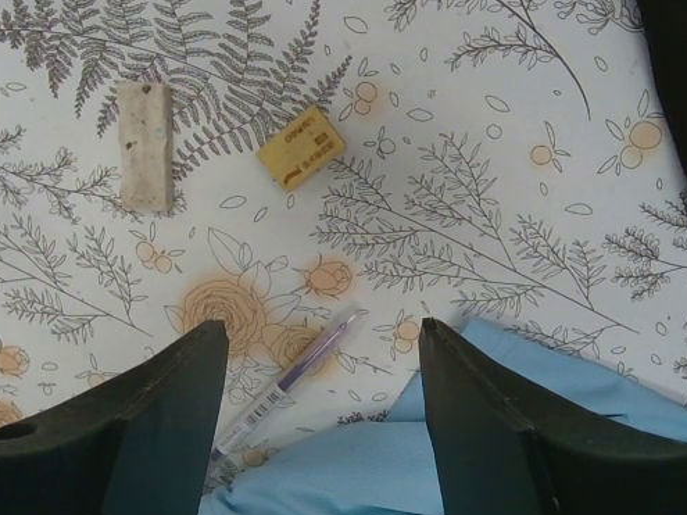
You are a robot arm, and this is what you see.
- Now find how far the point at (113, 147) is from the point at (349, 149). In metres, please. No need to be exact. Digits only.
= 0.11
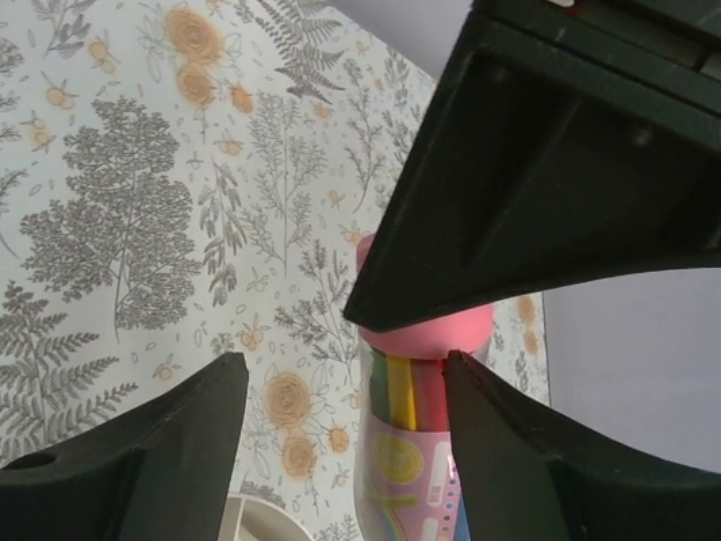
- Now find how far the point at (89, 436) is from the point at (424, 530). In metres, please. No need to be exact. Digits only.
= 0.12
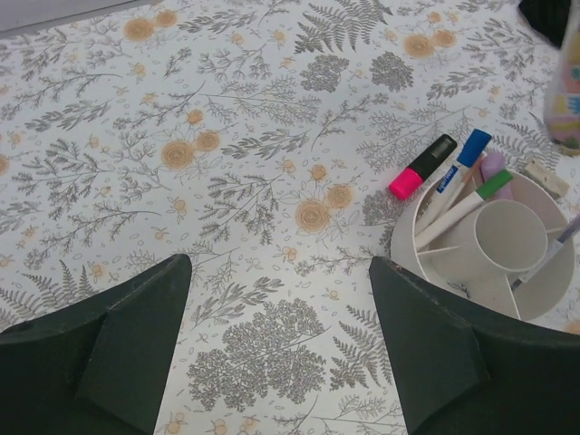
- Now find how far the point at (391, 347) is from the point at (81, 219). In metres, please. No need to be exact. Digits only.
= 0.40
